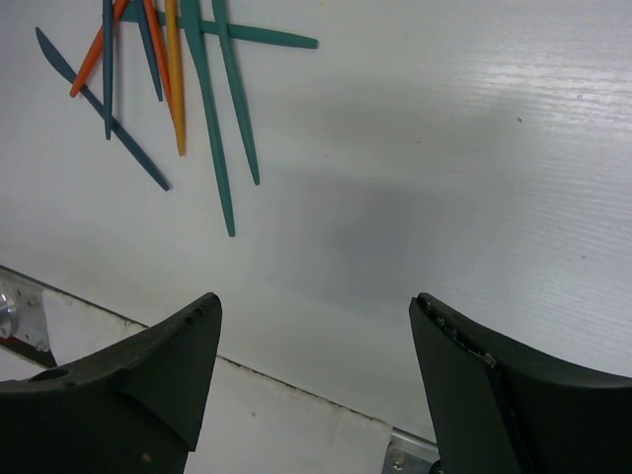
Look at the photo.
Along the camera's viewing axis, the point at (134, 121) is 319 mm out.
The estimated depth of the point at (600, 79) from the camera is 191 mm.
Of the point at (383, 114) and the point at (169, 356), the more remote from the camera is the point at (383, 114).
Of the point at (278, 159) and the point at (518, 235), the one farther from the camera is the point at (278, 159).
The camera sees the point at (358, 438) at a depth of 311 mm.
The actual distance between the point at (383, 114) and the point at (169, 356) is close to 193 mm.
